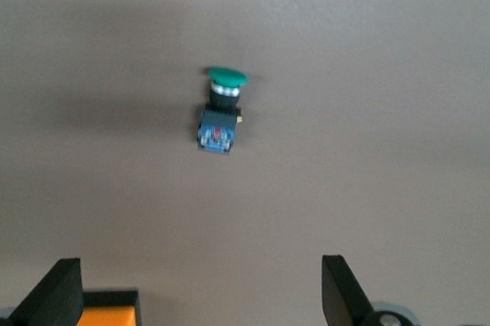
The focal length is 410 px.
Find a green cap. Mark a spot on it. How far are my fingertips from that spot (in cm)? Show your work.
Where the fingertips would meet: at (202, 263), depth ≈ 16.4 cm
Green cap: at (228, 77), depth ≈ 38.0 cm
Forward = object depth - fingertip depth = 38.0 - 16.4 = 21.6 cm
Right of the fingertips ≈ 1.0 cm
Down from the fingertips ≈ -9.5 cm
Straight-line distance = √(forward² + right² + down²) = √(21.6² + 1.0² + (-9.5)²) = 23.6 cm
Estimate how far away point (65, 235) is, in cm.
45.1
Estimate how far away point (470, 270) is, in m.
0.484
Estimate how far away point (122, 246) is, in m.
0.457
